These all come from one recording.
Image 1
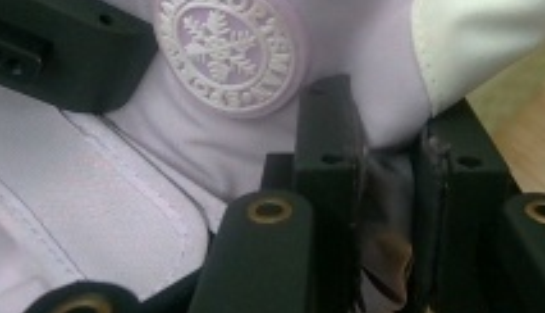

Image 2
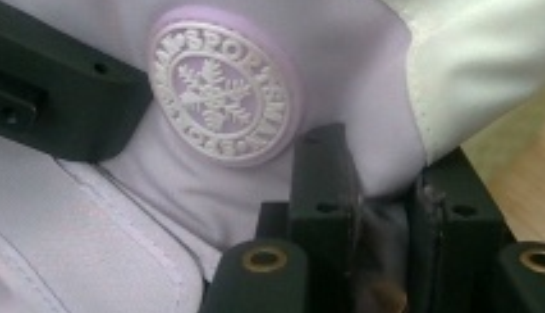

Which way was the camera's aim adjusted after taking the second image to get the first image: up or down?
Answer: Down
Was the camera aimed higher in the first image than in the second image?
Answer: No
